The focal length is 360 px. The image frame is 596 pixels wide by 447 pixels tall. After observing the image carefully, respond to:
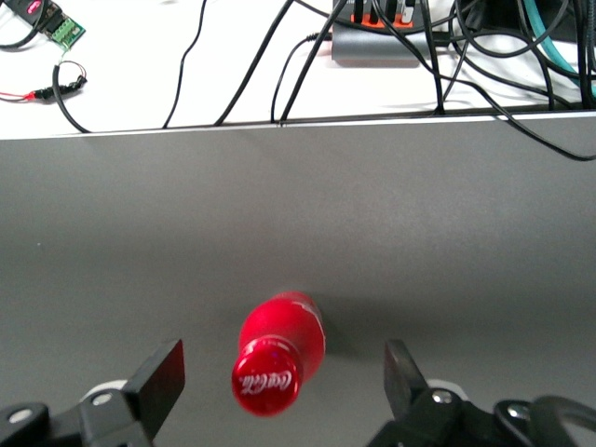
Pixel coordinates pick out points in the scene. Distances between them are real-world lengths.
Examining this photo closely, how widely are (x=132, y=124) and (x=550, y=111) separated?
0.421 meters

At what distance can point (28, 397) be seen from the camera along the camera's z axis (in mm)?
322

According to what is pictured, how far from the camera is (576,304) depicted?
32.1 centimetres

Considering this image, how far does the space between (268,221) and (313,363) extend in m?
0.155

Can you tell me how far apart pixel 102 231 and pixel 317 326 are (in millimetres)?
233

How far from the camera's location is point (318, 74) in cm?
36.5

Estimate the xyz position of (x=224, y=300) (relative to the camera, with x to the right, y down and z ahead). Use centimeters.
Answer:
(-7.1, 7.0, 33.0)

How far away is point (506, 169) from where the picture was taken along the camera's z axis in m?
0.340

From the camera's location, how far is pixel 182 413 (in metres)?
0.316

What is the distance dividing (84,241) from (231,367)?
0.605 ft

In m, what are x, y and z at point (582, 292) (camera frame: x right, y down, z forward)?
(0.254, 0.063, 0.323)

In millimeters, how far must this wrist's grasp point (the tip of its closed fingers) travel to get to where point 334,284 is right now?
179

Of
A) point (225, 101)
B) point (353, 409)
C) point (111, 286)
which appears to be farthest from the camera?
point (225, 101)

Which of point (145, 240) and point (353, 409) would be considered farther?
point (145, 240)

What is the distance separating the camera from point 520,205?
33.5cm

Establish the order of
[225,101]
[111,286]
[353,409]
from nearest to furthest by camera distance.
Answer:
[353,409]
[111,286]
[225,101]

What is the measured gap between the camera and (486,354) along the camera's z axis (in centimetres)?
31.7

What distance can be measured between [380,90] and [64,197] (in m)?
0.329

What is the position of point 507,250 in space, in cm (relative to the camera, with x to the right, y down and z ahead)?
(19.0, 2.4, 32.9)

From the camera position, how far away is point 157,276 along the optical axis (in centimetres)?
33.5

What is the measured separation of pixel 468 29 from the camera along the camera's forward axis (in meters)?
0.359

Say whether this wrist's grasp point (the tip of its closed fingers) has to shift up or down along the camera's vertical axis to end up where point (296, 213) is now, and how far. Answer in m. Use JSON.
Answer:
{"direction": "up", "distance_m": 0.063}

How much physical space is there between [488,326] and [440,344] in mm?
46

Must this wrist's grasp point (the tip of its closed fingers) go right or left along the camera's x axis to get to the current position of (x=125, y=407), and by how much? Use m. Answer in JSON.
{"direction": "left", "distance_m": 0.039}

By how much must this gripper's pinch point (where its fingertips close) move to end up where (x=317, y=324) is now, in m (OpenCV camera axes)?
(0.020, 0.015, 0.089)
